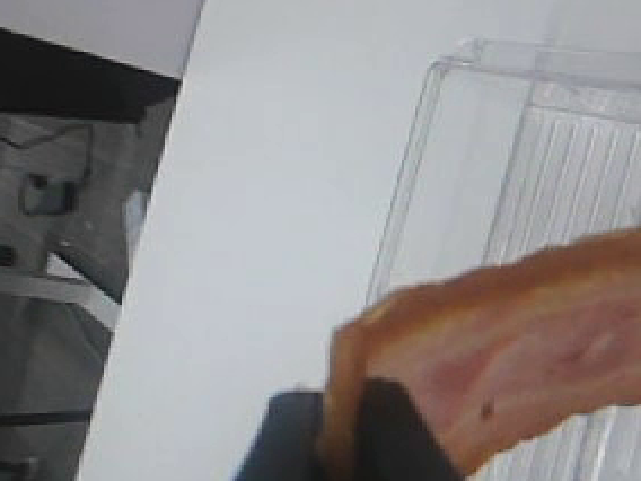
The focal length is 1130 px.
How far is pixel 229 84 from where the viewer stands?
0.721 metres

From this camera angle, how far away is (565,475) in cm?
42.4

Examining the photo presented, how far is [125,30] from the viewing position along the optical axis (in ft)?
2.448

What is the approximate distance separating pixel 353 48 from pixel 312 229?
10.0 centimetres

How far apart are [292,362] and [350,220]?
8.3 cm

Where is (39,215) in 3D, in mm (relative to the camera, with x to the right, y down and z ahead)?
(-823, -74, 3306)

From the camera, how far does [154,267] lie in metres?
0.763

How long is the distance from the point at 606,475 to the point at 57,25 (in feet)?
1.529

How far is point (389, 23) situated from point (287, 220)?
12.4 centimetres

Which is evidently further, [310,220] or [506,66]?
[310,220]

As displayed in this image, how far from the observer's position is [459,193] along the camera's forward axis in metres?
0.503

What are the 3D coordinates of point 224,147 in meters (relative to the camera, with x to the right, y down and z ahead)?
(-0.061, -0.058, 0.707)

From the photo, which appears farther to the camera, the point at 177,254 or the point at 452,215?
the point at 177,254

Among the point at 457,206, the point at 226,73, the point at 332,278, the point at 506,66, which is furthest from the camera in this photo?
the point at 226,73

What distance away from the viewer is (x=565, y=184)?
45.1cm

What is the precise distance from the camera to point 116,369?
785 mm

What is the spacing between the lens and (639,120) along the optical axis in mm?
425

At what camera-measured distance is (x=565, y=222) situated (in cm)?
44.9

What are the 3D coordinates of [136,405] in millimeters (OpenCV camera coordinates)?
(-121, 108, 747)

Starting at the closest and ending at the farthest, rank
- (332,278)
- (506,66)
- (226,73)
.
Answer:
(506,66) → (332,278) → (226,73)

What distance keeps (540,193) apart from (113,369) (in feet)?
1.363

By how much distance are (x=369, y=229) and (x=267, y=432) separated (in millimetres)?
458
